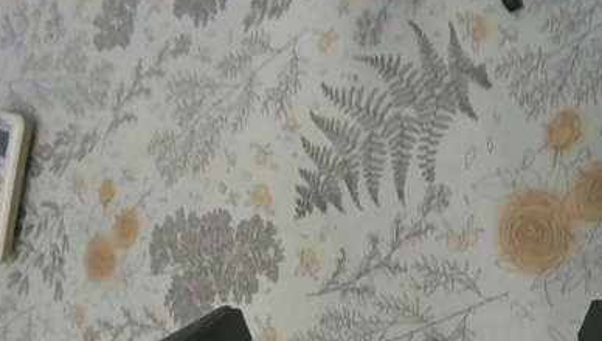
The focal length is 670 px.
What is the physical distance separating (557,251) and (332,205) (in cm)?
15.0

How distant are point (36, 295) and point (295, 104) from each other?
0.318m

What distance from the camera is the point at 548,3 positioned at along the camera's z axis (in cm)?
35.7

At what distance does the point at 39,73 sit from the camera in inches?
25.57

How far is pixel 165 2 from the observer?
55.2 cm

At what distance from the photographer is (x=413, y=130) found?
40.2cm

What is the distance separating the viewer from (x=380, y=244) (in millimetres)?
408

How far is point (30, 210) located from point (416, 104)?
0.393 meters

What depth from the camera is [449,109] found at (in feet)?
1.273

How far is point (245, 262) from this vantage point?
475 millimetres

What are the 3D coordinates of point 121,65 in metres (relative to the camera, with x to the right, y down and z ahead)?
(-0.139, -0.082, 0.579)

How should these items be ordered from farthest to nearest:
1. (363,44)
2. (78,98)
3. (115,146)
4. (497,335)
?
(78,98), (115,146), (363,44), (497,335)

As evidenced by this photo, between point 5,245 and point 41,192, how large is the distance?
55 mm

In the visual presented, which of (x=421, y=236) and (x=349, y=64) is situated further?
(x=349, y=64)

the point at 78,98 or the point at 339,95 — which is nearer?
the point at 339,95

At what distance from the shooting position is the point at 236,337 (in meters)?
0.142

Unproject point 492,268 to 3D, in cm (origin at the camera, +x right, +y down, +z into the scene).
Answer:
(10.7, 5.4, 36.0)

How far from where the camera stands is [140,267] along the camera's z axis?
54.1 cm

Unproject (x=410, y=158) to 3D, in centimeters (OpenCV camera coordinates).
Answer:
(6.6, -0.7, 40.1)

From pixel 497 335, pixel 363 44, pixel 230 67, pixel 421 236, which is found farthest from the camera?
pixel 230 67

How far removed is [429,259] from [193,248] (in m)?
0.195

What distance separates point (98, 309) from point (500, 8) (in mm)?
393

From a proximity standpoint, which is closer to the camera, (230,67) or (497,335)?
(497,335)
